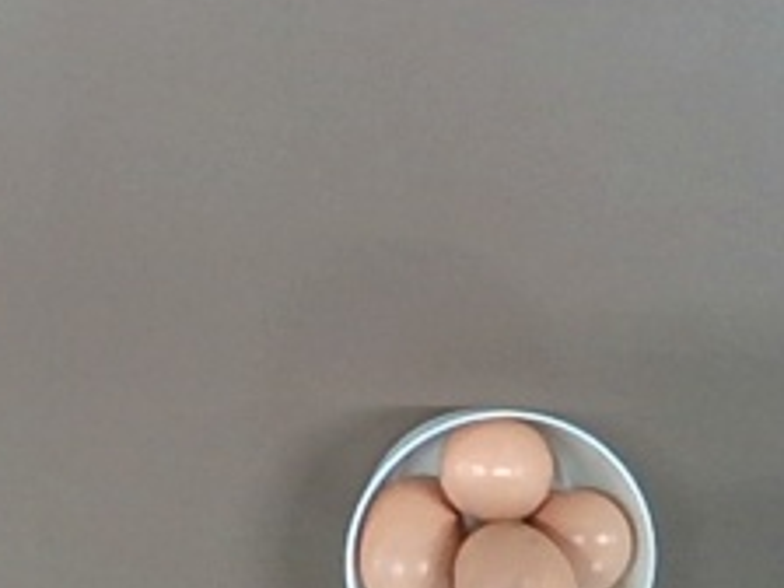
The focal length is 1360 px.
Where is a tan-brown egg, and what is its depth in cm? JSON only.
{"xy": [414, 533], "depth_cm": 51.3}
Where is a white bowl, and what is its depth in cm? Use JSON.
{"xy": [586, 463], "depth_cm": 53.1}
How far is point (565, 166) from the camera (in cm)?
54.4
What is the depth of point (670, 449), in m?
0.557
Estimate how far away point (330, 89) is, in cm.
53.8
